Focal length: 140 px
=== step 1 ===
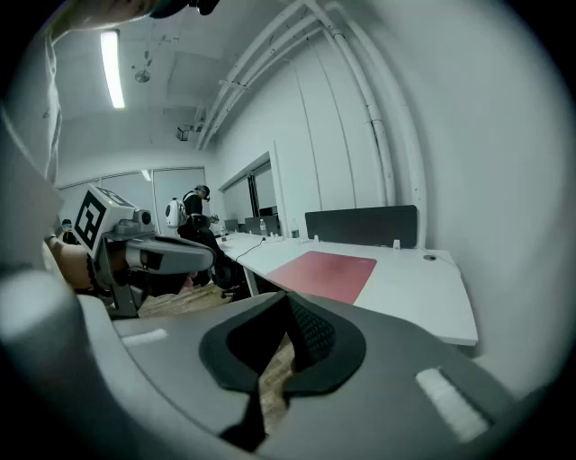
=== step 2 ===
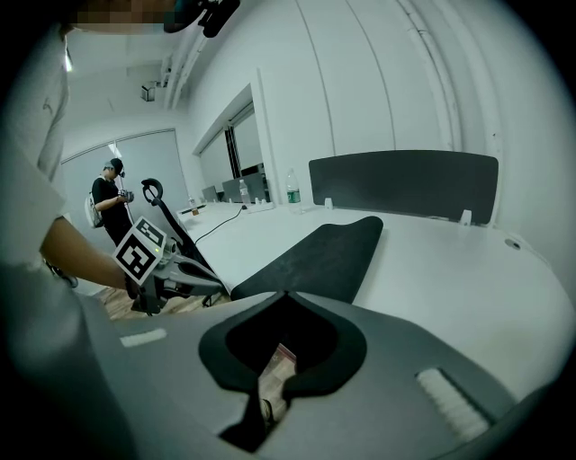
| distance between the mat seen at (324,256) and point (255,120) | 4.7 feet. |
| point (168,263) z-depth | 0.6 feet. |
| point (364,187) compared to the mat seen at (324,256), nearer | The mat seen at (324,256). |
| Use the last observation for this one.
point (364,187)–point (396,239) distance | 0.9 feet. |
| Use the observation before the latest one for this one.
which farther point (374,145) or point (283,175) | Point (283,175). |
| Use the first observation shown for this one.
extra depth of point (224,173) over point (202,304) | 3.3 feet. |
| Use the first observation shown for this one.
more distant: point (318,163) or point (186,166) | Point (186,166). |
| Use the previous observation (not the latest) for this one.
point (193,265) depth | 0.4 feet. |
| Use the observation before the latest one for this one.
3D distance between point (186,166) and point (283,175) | 8.3 feet. |
